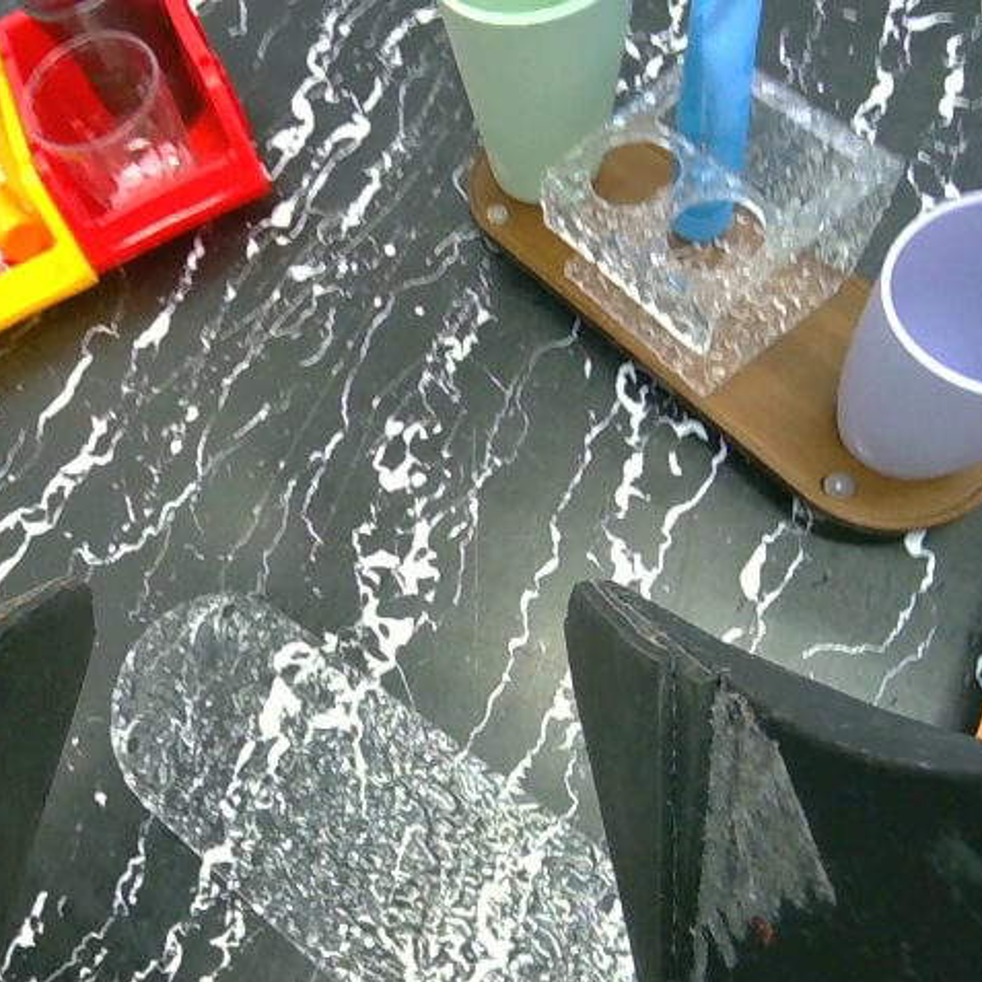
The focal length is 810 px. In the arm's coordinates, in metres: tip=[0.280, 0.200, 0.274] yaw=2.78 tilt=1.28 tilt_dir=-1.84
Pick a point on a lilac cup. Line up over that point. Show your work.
Lilac cup: at (935, 379)
Spot straight below the gripper: (496, 737)
Offset right in the image ≈ 0.165 m
Offset up in the image ≈ 0.095 m
Image right, in the arm's axes = (cos(yaw), sin(yaw)) = (cos(2.78), sin(2.78)) = (-0.935, 0.354)
Image up, in the arm's axes = (-sin(yaw), cos(yaw)) = (-0.354, -0.935)
Move = offset right × image right + offset up × image up = 0.165 × (-0.935, 0.354) + 0.095 × (-0.354, -0.935) = (-0.188, -0.030) m
Target = tip + move = (0.280, 0.200) + (-0.188, -0.030) = (0.092, 0.170) m
Distance to move = √((-0.188)² + (-0.030)²) = 0.190 m
Already lined up (within 0.02 m)? 0.190 ≥ 0.02, so no
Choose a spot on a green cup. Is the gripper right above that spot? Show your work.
Green cup: at (538, 60)
Spot straight below the gripper: (496, 737)
Offset right in the image ≈ 0.051 m
Offset up in the image ≈ 0.256 m
Image right, in the arm's axes = (cos(yaw), sin(yaw)) = (cos(2.78), sin(2.78)) = (-0.935, 0.354)
Image up, in the arm's axes = (-sin(yaw), cos(yaw)) = (-0.354, -0.935)
Move = offset right × image right + offset up × image up = 0.051 × (-0.935, 0.354) + 0.256 × (-0.354, -0.935) = (-0.138, -0.221) m
Target = tip + move = (0.280, 0.200) + (-0.138, -0.221) = (0.142, -0.021) m
Distance to move = √((-0.138)² + (-0.221)²) = 0.261 m
Lined up (within 0.02 m)? 0.261 ≥ 0.02, so no
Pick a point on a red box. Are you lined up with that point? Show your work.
Red box: at (227, 176)
Spot straight below the gripper: (496, 737)
Offset right in the image ≈ -0.134 m
Offset up in the image ≈ 0.323 m
Image right, in the arm's axes = (cos(yaw), sin(yaw)) = (cos(2.78), sin(2.78)) = (-0.935, 0.354)
Image up, in the arm's axes = (-sin(yaw), cos(yaw)) = (-0.354, -0.935)
Move = offset right × image right + offset up × image up = -0.134 × (-0.935, 0.354) + 0.323 × (-0.354, -0.935) = (0.011, -0.349) m
Target = tip + move = (0.280, 0.200) + (0.011, -0.349) = (0.291, -0.149) m
Distance to move = √(0.011² + (-0.349)²) = 0.349 m
Lined up (within 0.02 m)? 0.349 ≥ 0.02, so no
